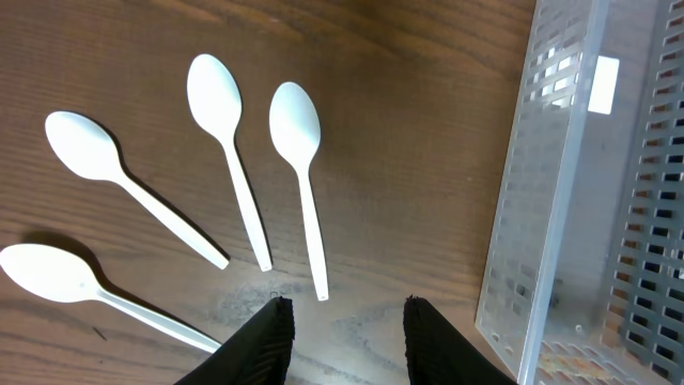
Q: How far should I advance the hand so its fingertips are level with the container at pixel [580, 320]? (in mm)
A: 144 mm
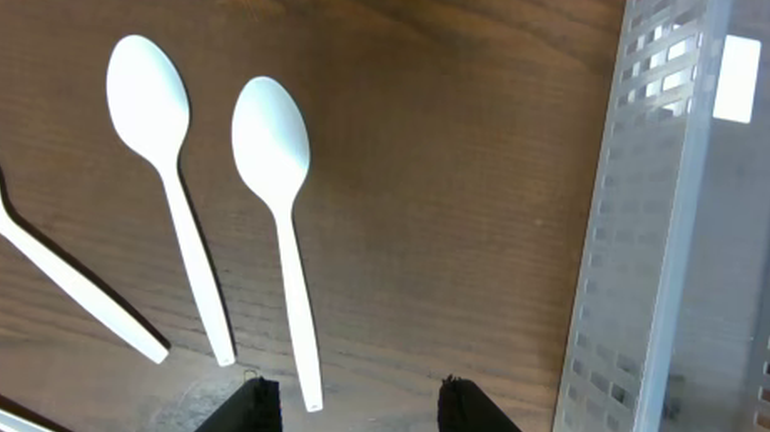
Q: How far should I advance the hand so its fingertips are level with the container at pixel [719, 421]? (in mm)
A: 144 mm
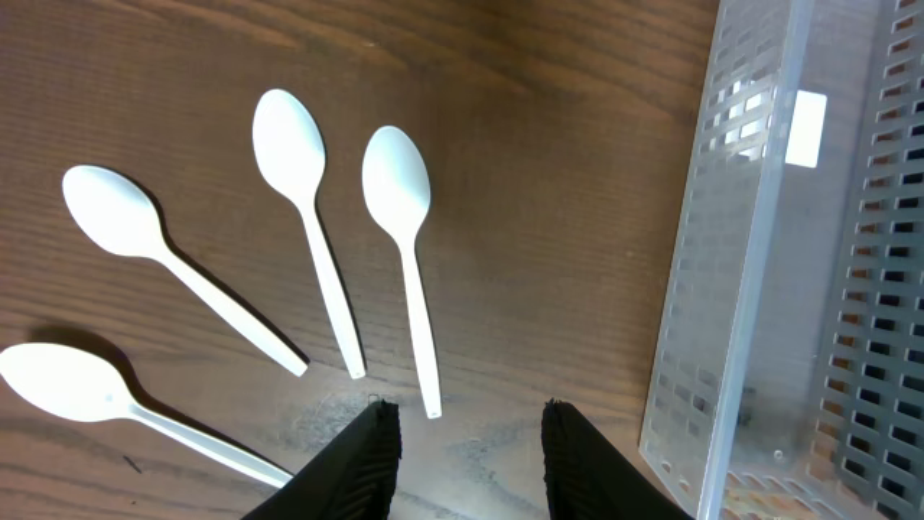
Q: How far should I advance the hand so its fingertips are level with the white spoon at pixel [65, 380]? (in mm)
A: 125 mm
